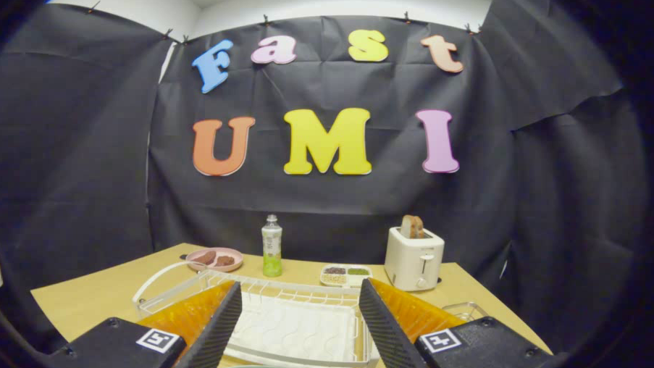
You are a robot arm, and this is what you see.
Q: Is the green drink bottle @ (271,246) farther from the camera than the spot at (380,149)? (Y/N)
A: N
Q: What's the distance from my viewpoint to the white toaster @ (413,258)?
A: ~536 mm
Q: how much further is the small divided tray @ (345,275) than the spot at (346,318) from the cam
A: ~260 mm
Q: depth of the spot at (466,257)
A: ~791 mm
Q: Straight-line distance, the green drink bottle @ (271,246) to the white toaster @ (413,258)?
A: ~388 mm
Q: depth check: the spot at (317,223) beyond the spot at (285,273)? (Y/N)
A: Y
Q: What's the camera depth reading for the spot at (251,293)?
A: ~472 mm
